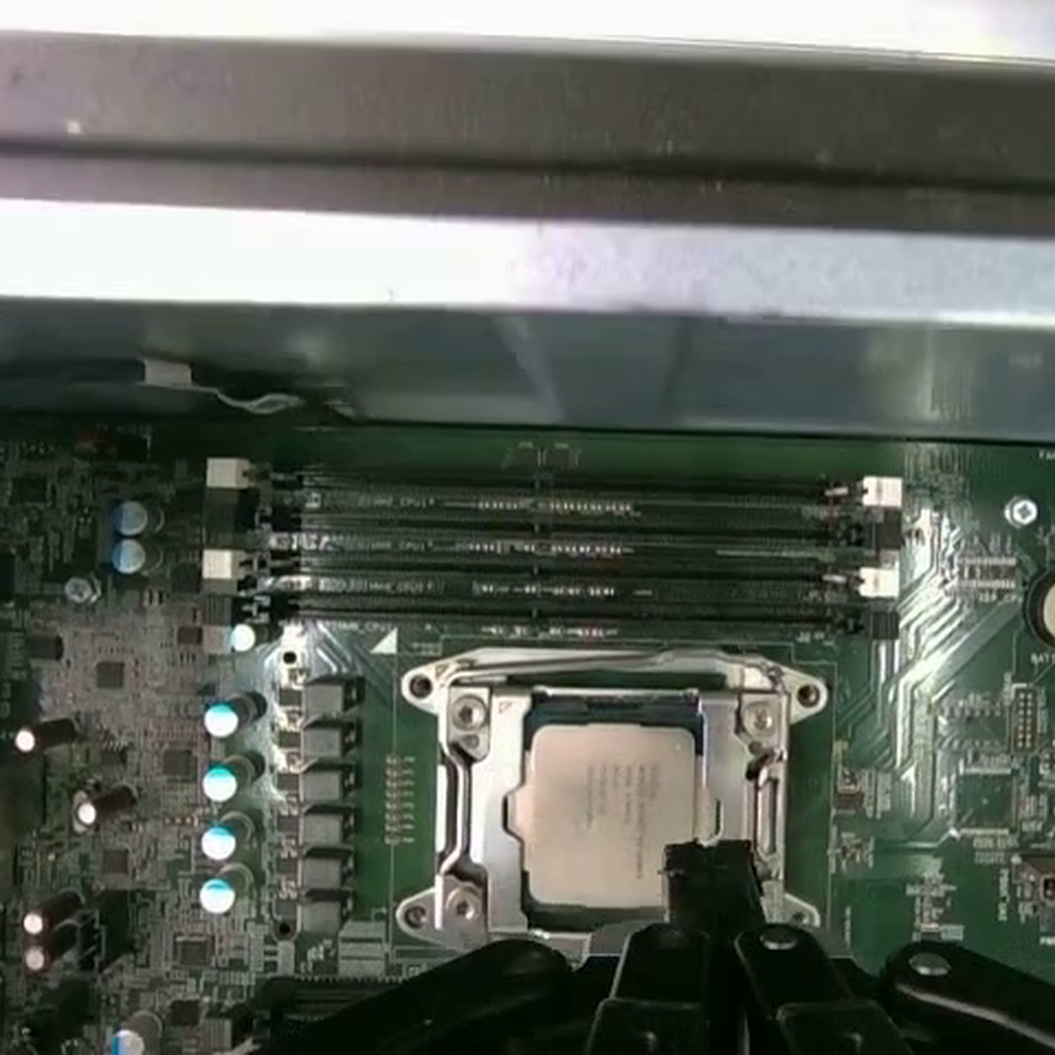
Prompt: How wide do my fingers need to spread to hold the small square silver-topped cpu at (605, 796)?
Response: Approximately 42 millimetres.

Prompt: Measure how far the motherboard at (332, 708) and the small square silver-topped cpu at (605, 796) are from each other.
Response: Approximately 67 millimetres.

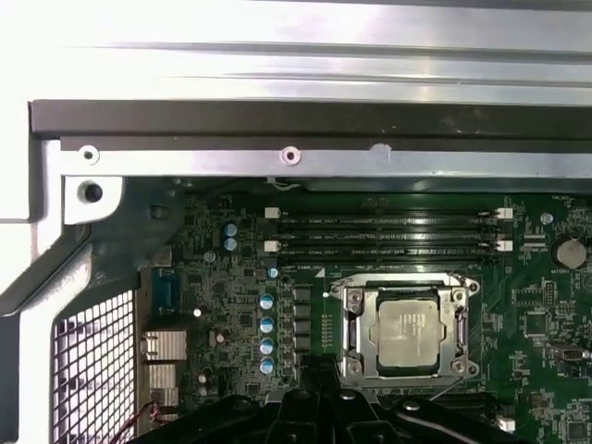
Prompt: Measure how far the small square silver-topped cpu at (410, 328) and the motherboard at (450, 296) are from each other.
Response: Approximately 34 millimetres.

